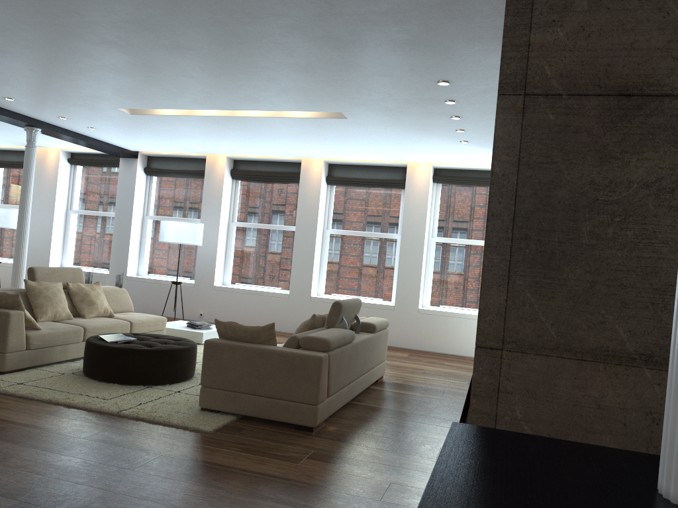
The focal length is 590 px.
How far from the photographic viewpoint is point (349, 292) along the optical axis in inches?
399

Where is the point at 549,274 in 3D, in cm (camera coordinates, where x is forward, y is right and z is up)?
(226, 81, -8)

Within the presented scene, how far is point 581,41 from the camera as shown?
226 centimetres

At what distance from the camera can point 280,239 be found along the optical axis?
1052 centimetres

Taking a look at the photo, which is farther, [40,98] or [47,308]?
[40,98]

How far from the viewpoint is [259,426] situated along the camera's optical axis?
4.48 meters

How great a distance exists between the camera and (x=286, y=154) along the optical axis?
972 cm

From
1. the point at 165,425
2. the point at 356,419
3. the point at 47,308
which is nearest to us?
the point at 165,425

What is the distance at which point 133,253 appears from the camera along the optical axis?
11.1 metres

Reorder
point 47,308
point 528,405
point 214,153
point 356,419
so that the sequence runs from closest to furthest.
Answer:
point 528,405 < point 356,419 < point 47,308 < point 214,153

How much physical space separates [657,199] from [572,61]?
2.03 feet

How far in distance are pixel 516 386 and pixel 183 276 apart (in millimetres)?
9485

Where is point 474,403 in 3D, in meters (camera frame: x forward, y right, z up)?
(2.32, 0.54, -0.59)

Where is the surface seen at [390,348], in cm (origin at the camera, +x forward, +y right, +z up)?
(933, 83, -151)

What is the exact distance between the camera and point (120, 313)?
7.55 m

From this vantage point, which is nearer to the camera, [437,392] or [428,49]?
[428,49]

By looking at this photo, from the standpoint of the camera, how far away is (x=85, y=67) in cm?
581

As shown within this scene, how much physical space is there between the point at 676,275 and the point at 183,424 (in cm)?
340

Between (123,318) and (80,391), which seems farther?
(123,318)

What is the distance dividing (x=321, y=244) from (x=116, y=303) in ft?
12.6

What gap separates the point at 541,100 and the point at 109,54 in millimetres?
4368

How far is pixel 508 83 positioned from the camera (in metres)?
2.33

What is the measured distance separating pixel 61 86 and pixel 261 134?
263 cm
